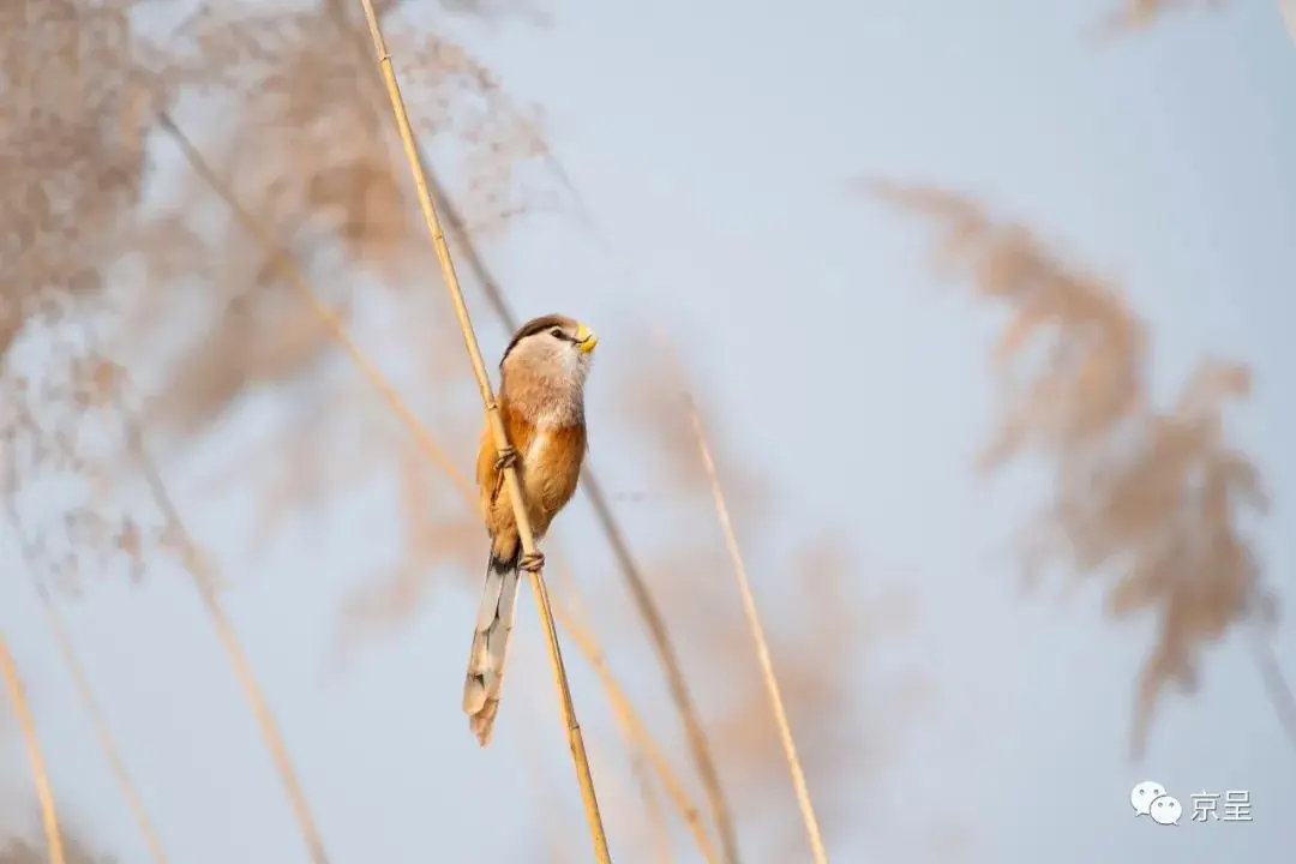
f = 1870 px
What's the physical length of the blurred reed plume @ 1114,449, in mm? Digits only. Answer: 296
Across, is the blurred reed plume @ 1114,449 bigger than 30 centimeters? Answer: no
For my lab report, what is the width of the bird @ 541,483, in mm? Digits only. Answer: 40
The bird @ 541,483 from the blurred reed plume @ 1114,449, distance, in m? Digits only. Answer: 0.309
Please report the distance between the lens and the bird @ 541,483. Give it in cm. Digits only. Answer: 74.2
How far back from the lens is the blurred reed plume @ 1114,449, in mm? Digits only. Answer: 898
